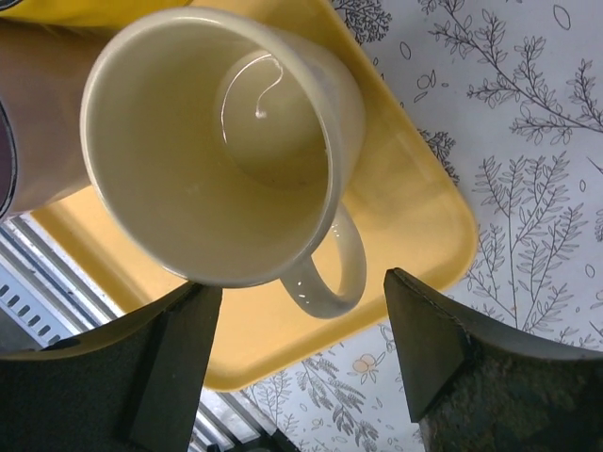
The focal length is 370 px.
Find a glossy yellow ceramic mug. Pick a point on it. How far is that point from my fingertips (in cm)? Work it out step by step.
Where the fingertips would meet: at (303, 276), depth: about 14.9 cm
Glossy yellow ceramic mug: at (222, 122), depth: about 17.5 cm
Forward = object depth - fingertip depth = 17.5 - 14.9 = 2.6 cm
Right of the fingertips: about -3.8 cm
Down from the fingertips: about -7.0 cm
Total distance = sqrt(forward^2 + right^2 + down^2) = sqrt(2.6^2 + (-3.8)^2 + (-7.0)^2) = 8.4 cm
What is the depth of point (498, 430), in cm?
6.6
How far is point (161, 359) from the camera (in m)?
0.09
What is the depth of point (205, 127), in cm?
16.3
